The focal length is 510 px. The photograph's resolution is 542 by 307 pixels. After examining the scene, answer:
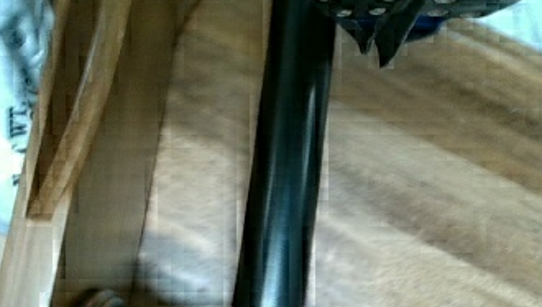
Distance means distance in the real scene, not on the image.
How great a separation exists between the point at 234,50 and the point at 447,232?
122mm

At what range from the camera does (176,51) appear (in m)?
0.221

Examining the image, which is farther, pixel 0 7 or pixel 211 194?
pixel 211 194

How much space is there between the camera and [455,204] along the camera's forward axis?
0.220 metres

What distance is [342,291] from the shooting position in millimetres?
211

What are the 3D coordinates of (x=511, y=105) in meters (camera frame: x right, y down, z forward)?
(0.109, -0.022, 0.229)

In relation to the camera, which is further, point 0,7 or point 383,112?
point 383,112

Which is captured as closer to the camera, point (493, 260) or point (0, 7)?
point (0, 7)

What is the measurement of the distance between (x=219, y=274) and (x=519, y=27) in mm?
179

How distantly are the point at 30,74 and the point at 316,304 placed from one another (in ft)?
0.450

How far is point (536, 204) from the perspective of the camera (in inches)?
8.80

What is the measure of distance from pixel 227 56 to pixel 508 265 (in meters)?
0.152

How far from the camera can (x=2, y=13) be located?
165mm

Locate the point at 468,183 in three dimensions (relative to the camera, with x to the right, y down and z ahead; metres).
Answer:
(0.087, 0.013, 0.222)

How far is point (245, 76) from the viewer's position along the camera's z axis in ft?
0.725

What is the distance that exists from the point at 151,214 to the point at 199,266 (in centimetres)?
2.9

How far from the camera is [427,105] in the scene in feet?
0.739

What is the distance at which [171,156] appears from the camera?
0.699 feet

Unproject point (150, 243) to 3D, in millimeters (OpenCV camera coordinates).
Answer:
(-49, 37, 207)

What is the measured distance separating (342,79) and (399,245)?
0.076 m

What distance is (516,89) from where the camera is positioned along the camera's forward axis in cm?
23.1
